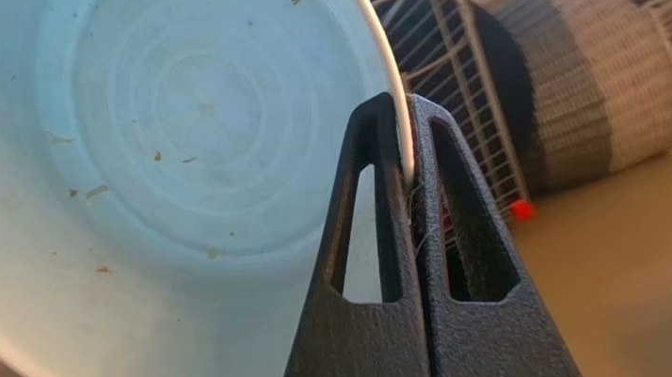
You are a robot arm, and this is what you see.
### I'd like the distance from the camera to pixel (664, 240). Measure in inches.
Maybe 38.8 in.

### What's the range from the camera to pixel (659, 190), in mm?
1051 mm, roughly.

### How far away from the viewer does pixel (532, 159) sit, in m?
1.061 m, roughly.

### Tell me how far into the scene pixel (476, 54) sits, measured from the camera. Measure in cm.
Somewhere near 95.3 cm.

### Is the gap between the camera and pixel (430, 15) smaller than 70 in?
Yes.

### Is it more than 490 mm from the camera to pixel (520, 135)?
Yes.

